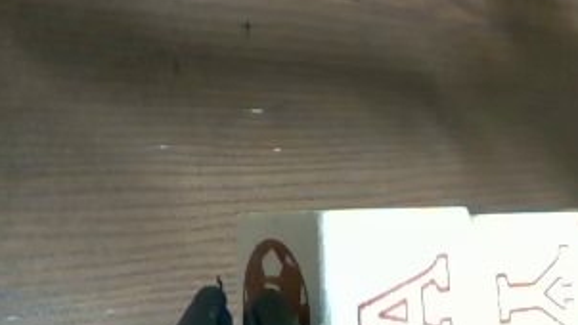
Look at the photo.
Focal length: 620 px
Say the depth of the block @ x=402, y=316. Report lengths in metres. Just the number.
Answer:
0.100
I'd like the distance from the camera to point x=85, y=224. Report lengths in metres. Just the number.
Answer:
0.206
Can you tell how far point x=25, y=209 is from the camera? Report lengths in metres. Just the number.
Answer:
0.194
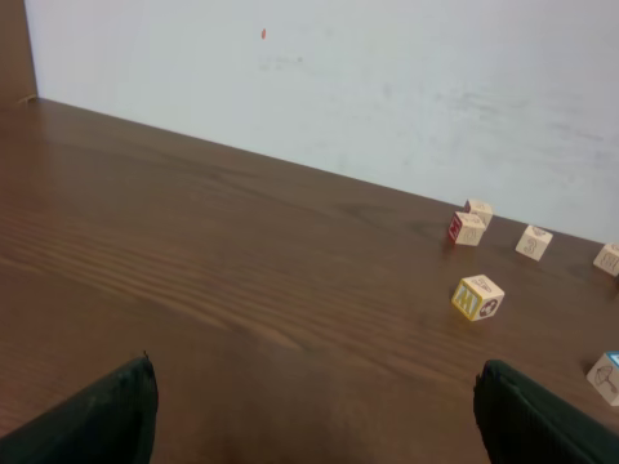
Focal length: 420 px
Say the depth of the white wall @ x=418, y=77. Report lengths in metres. Just the number.
Answer:
0.538
I'd like the distance from the camera to point x=551, y=346. Report lengths in metres. Just the number.
Answer:
0.382
Can you tell how far point x=574, y=146 is from the camera? Report lengths in metres. Just the number.
Answer:
0.535
